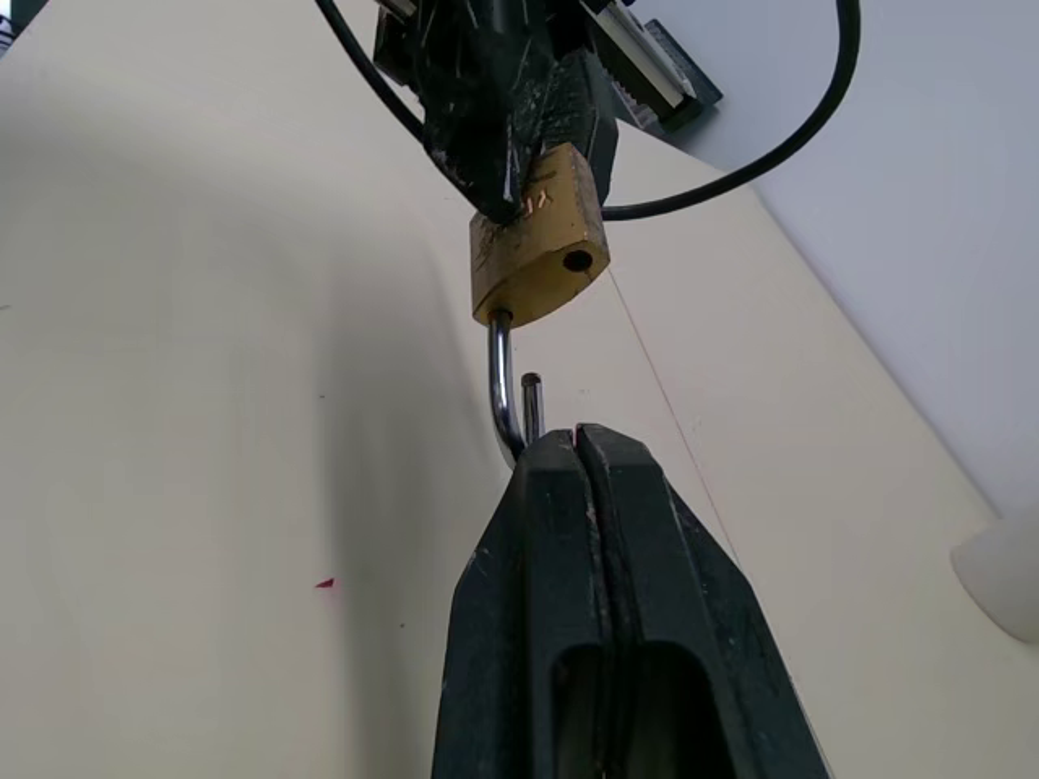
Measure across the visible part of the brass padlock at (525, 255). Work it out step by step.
True size: about 3.1 cm
Endpoints: (473, 302), (594, 195)
Size in the image = sqrt((594 - 473)^2 + (302 - 195)^2) = 162 px
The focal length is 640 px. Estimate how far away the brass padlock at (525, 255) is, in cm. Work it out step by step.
Distance from the camera = focal length * true size / size in the image = 640 * 3.1 / 162 = 12.2 cm
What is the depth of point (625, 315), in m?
0.427
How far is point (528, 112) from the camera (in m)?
0.116
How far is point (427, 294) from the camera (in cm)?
31.9
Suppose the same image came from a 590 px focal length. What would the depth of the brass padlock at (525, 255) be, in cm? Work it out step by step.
Distance from the camera = focal length * true size / size in the image = 590 * 3.1 / 162 = 11.3 cm
